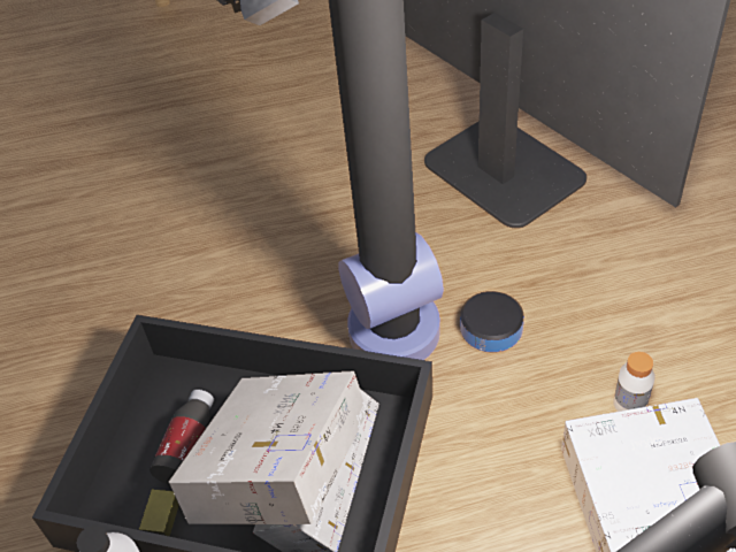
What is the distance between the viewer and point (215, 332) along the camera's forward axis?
1.231m

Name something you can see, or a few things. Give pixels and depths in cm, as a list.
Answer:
- can (491, 321): 126.3 cm
- monitor (574, 85): 125.8 cm
- box (271, 451): 102.8 cm
- bottle (182, 435): 116.0 cm

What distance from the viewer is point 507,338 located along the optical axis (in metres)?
1.251

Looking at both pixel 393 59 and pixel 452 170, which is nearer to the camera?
pixel 393 59

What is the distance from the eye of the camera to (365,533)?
111.1 centimetres

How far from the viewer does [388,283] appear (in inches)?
46.05

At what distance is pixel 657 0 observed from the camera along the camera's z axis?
1071mm

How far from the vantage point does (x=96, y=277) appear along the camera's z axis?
1.413m

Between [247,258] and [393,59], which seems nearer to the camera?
[393,59]

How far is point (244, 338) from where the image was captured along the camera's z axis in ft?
4.009

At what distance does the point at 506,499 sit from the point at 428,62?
2.849 feet

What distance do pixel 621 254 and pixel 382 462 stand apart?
47.9cm

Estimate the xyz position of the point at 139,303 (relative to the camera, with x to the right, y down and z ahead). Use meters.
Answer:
(-0.330, 0.039, 1.374)

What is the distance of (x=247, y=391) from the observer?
3.796ft

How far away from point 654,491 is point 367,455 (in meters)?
0.343

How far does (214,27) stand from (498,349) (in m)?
0.931

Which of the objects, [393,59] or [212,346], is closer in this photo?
[393,59]

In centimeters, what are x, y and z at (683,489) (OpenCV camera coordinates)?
(35.0, 23.7, 105.3)
